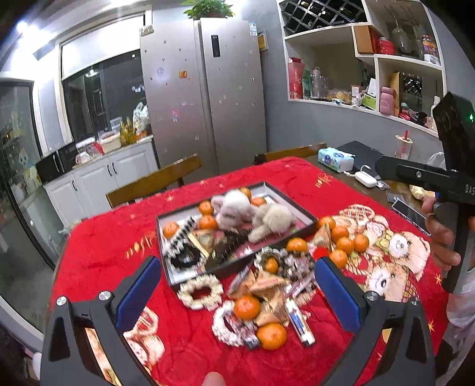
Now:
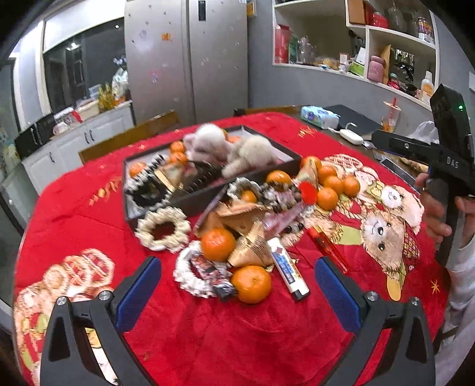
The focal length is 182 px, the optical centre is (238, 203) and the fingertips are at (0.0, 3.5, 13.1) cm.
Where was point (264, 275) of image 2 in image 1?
[281, 329]
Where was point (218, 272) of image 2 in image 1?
[247, 328]
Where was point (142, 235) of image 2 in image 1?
[184, 298]
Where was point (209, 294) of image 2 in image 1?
[239, 344]
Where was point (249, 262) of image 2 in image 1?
[270, 321]
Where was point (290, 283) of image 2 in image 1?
[301, 334]
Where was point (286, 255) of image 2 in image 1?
[299, 315]
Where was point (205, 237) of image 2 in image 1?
[236, 301]
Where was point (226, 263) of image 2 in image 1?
[252, 320]
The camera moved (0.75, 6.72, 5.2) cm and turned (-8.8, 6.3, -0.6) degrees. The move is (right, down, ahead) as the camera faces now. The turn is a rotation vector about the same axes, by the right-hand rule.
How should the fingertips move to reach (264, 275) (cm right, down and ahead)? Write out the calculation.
Same point in image 1: (281, 329)
Lens distortion: too large to triangulate
Depth by eye ≈ 16.8 cm
Right of the camera ≈ 2.6 cm
Down from the camera ≈ 7.0 cm
Offset = (right, down, depth) − fingertips = (2.6, 7.0, 16.8) − (0.0, 3.5, 13.1) = (2.6, 3.5, 3.7) cm
Would the fingertips close on that exact spot? no
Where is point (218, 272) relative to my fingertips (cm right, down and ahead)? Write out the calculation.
Same point in image 1: (247, 328)
Lens distortion: too large to triangulate
Depth by eye ≈ 17.9 cm
Right of the camera ≈ -2.1 cm
Down from the camera ≈ 7.2 cm
Offset = (right, down, depth) − fingertips = (-2.1, 7.2, 17.9) − (0.0, 3.5, 13.1) = (-2.1, 3.7, 4.8) cm
Would the fingertips close on that exact spot? no
